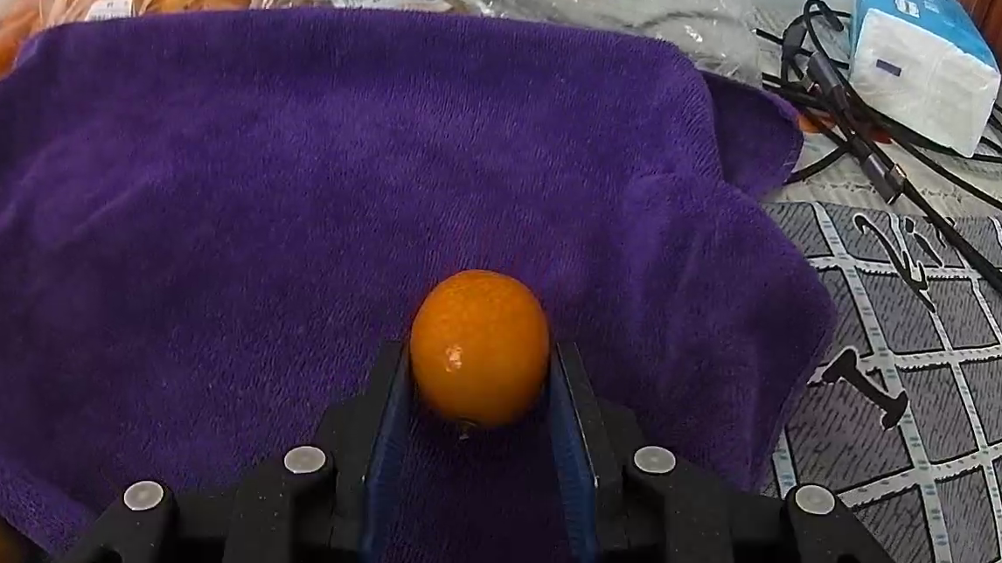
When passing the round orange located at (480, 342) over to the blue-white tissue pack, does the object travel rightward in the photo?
Yes.
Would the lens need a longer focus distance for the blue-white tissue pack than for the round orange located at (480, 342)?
Yes.
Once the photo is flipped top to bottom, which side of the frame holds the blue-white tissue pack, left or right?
Right.
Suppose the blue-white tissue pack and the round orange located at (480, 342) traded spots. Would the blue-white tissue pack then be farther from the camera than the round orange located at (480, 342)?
No.
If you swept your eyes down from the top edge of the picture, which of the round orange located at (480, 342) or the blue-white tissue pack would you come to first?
The blue-white tissue pack.
